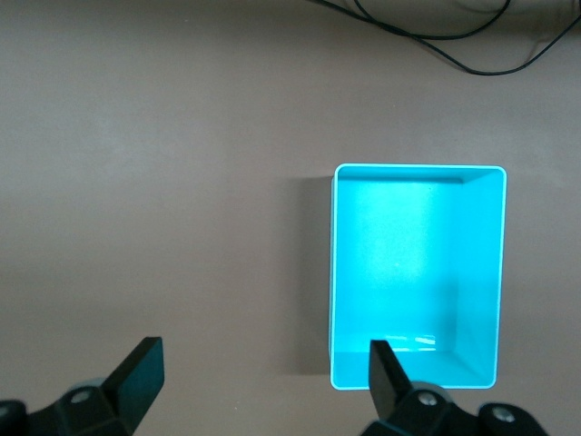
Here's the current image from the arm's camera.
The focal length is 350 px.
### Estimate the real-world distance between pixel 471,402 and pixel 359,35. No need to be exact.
~65cm

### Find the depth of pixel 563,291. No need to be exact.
~60cm

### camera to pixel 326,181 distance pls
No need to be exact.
~58cm

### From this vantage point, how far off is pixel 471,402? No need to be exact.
~61cm

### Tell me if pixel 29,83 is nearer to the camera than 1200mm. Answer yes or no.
Yes

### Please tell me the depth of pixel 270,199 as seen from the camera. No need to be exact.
~58cm

